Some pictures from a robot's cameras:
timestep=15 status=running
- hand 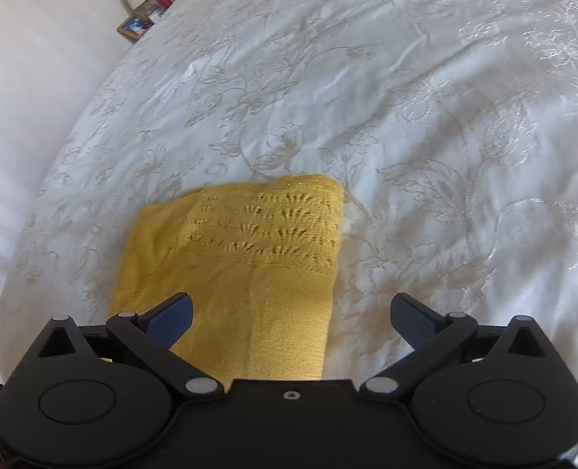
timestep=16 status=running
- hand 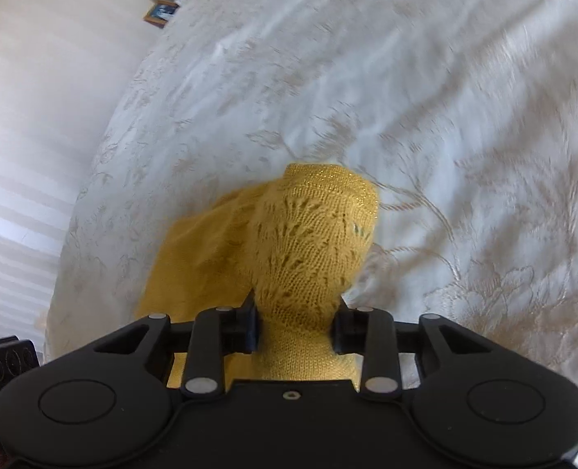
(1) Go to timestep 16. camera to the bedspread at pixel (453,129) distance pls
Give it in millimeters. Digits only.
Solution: 142
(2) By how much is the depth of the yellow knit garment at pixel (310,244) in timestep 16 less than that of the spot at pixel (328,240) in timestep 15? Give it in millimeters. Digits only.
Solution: 77
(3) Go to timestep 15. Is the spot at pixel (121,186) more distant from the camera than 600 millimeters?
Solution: no
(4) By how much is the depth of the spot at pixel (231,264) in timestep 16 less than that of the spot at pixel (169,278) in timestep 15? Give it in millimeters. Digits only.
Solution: 44
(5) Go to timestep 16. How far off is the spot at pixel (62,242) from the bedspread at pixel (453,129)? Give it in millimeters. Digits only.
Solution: 1492
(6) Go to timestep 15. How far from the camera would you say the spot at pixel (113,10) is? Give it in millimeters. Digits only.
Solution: 1229
